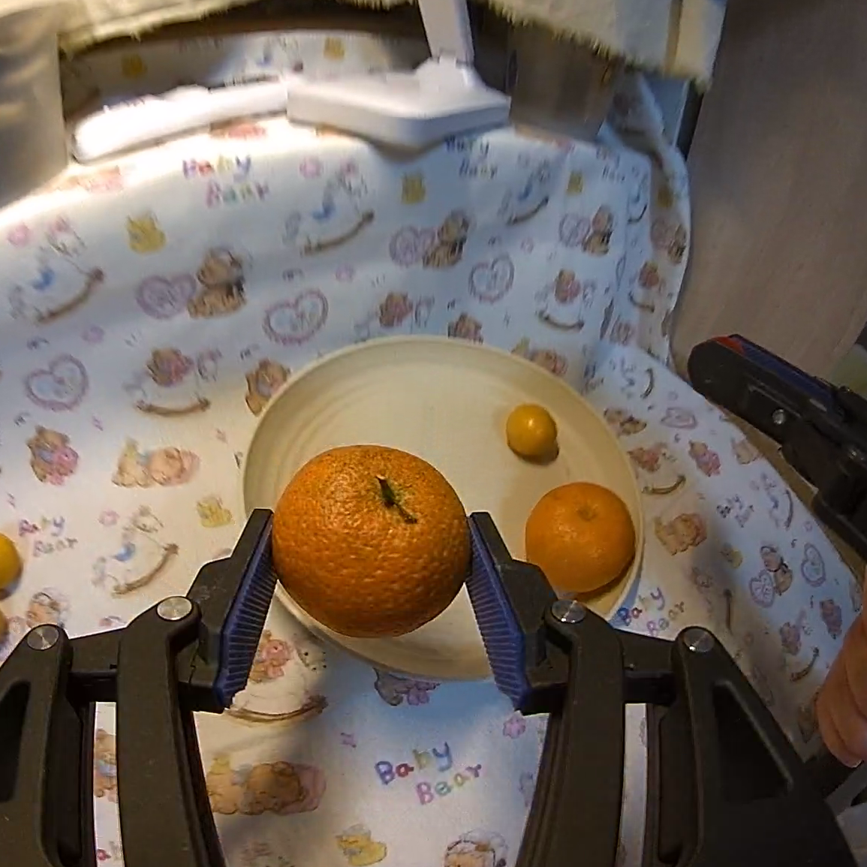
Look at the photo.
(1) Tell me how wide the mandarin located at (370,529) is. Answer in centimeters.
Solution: around 4.4 cm
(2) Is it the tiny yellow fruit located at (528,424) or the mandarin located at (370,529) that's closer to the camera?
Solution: the mandarin
